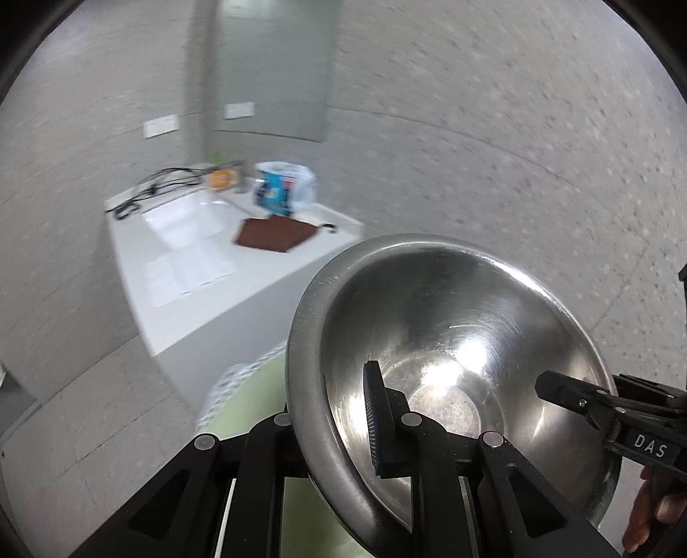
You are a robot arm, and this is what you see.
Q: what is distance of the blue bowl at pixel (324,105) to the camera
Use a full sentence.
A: No blue bowl in view, so I can't say.
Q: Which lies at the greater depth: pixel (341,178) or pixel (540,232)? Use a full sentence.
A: Of pixel (341,178) and pixel (540,232), the one sitting further away is pixel (341,178).
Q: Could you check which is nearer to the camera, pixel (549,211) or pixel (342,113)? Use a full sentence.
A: Comparing pixel (549,211) and pixel (342,113), the smaller distance from the camera belongs to pixel (549,211).
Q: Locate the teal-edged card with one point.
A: The camera can't see the teal-edged card from here.
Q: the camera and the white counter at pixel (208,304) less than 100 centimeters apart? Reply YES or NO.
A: YES.
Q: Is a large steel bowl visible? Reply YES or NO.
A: YES.
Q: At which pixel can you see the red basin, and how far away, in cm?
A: I can't spot any red basin.
